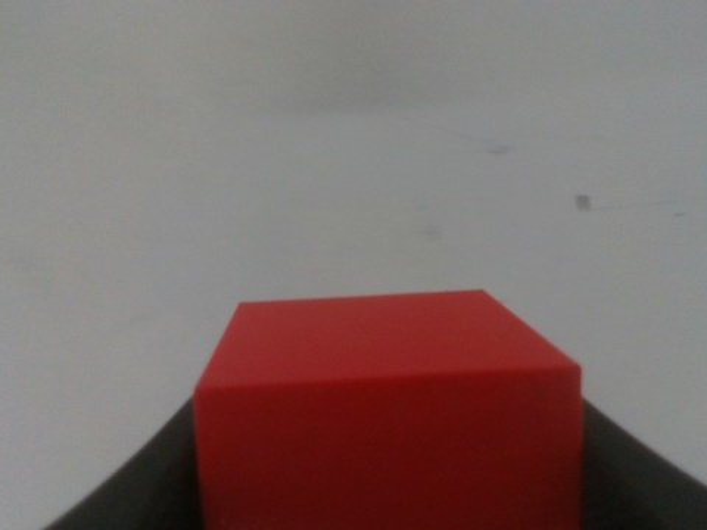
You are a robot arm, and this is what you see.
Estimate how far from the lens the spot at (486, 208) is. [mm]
222 mm

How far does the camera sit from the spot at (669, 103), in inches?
9 in

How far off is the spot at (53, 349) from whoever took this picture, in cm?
22 cm

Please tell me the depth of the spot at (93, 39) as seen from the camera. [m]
0.21 m

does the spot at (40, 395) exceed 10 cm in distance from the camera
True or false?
true

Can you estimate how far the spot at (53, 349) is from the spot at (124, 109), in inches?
3 in

